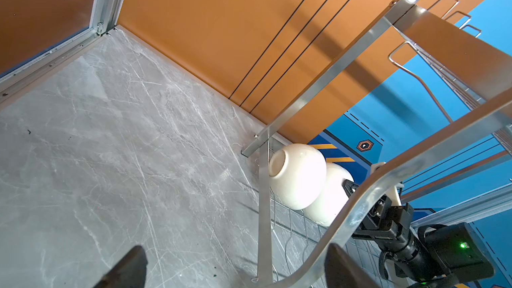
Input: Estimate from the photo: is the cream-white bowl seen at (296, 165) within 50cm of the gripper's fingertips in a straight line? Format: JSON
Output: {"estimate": true}
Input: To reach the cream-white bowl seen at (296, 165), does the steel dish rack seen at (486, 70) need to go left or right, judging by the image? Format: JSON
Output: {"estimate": "left"}
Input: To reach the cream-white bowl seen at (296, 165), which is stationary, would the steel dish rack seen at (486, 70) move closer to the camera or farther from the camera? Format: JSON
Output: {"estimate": "farther"}
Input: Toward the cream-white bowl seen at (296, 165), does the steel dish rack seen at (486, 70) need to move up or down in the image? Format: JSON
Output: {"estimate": "down"}
